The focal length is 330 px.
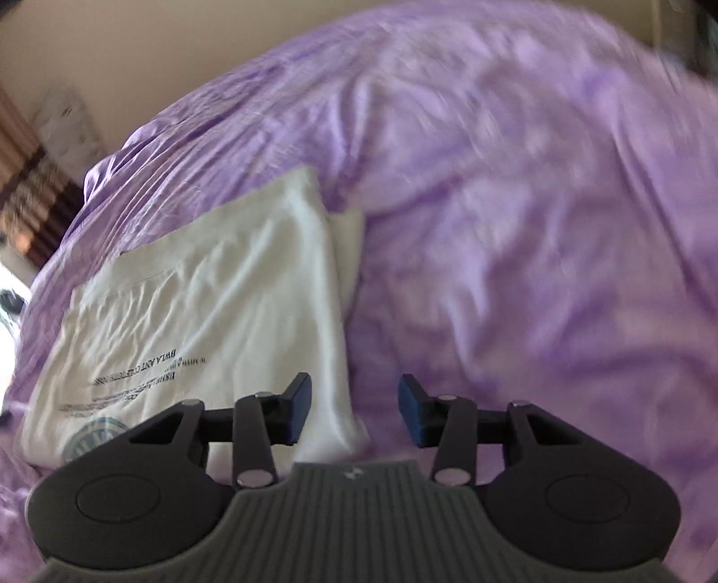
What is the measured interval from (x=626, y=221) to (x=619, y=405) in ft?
0.506

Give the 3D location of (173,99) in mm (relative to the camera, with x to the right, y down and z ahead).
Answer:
(-999, -1144, 1436)

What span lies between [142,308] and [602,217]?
474 mm

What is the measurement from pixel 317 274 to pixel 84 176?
6.852ft

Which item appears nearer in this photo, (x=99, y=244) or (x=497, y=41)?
(x=497, y=41)

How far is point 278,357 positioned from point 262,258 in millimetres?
113

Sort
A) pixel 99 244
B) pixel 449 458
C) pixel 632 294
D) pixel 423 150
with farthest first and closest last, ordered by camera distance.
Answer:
pixel 99 244, pixel 423 150, pixel 632 294, pixel 449 458

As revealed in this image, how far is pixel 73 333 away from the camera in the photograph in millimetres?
383

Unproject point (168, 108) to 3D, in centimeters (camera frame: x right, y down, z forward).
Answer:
(-60.6, -64.5, 85.5)

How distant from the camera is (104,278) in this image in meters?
0.419

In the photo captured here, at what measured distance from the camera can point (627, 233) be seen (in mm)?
188

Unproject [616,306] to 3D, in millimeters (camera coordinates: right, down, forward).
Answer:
(164, 2, 162)

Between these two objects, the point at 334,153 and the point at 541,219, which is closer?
the point at 541,219

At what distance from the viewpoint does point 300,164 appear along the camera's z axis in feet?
1.270

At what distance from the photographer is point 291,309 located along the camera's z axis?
26.9 centimetres

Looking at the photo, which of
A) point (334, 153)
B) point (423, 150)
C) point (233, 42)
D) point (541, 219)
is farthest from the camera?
point (233, 42)

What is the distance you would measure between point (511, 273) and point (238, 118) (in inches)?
23.35

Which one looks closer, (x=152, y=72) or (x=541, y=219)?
(x=541, y=219)

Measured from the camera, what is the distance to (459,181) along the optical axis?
277 mm

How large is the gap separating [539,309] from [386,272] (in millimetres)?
124

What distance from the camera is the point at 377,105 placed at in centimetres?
38.4

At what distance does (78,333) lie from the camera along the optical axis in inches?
14.78

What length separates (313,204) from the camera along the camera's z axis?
1.088ft
